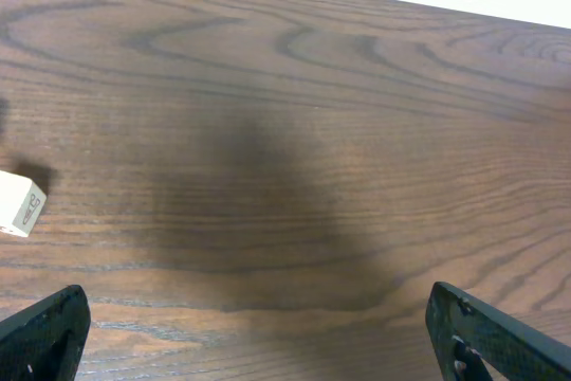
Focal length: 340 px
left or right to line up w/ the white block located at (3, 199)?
left
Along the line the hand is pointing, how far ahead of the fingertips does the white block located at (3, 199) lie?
107 mm
